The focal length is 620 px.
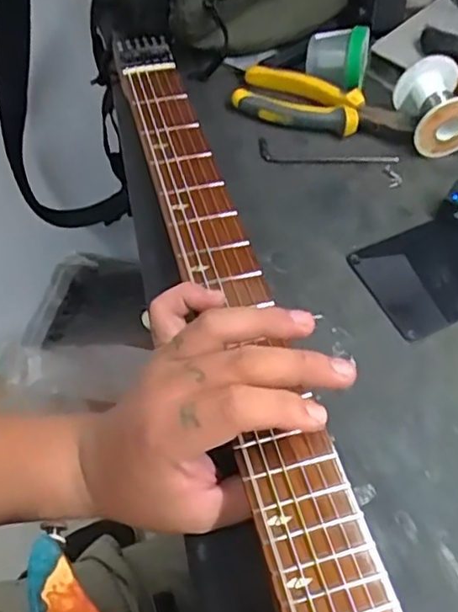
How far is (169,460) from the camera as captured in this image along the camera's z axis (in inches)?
11.87

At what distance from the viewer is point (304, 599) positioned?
27.9 centimetres

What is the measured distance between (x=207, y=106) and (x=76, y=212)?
37.6 centimetres

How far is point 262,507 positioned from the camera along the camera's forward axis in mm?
304

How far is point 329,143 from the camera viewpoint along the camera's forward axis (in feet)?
1.736

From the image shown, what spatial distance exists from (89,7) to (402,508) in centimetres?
52.3

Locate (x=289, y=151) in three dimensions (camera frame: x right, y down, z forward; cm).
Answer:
(4.9, -12.5, 52.5)

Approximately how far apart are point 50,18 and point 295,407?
520mm

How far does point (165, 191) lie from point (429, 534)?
0.274 m

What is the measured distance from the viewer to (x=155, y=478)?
310 mm

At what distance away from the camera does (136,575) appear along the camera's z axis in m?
0.538

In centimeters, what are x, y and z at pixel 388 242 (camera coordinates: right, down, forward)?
(11.9, -4.6, 47.4)

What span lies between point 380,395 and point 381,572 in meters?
0.137

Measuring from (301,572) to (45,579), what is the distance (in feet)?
0.404

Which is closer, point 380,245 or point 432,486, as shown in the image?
point 432,486

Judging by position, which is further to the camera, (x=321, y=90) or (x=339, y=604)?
(x=321, y=90)

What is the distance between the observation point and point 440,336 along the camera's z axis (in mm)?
432

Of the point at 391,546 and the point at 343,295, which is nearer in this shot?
the point at 391,546

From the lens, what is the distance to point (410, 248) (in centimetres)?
47.1

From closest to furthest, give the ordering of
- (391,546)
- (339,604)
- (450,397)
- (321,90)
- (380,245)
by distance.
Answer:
(339,604)
(391,546)
(450,397)
(380,245)
(321,90)

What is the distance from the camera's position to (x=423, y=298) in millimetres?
446

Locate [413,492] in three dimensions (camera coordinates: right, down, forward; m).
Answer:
(0.110, 0.112, 0.366)

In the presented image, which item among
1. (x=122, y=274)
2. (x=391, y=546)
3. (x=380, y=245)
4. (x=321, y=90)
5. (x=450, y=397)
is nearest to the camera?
(x=391, y=546)
